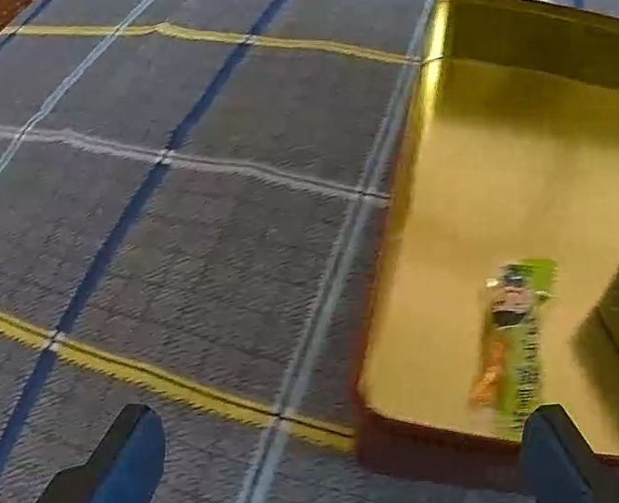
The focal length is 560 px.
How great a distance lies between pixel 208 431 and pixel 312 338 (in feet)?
0.171

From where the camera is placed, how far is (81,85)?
1.040ft

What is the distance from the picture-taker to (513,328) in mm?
186

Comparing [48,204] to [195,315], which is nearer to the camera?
[195,315]

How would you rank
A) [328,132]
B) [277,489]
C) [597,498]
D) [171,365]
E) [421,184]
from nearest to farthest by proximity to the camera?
[597,498] < [277,489] < [171,365] < [421,184] < [328,132]

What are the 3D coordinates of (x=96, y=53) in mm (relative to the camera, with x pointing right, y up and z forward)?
(-142, 131, 337)

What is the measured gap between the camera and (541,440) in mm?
91

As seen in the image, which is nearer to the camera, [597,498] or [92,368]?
[597,498]

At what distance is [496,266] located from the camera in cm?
22.2

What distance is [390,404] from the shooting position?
0.190 metres

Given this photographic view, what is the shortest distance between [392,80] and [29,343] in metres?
0.225

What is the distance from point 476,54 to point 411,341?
0.575ft

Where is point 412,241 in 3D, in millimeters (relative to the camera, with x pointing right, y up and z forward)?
(43, 4, 231)

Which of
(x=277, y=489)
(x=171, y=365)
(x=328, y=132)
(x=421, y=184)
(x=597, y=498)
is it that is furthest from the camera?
(x=328, y=132)

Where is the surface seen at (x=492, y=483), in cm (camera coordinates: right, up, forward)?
(5.9, -7.5, 16.4)

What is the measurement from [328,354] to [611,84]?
0.739ft

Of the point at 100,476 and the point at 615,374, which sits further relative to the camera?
the point at 615,374

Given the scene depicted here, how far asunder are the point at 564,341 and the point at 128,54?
0.982ft

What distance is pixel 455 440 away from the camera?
0.448 feet

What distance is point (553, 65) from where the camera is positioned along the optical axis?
0.922ft

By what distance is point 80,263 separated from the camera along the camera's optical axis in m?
0.237

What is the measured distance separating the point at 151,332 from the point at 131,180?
3.39 inches

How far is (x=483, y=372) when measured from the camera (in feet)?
0.638
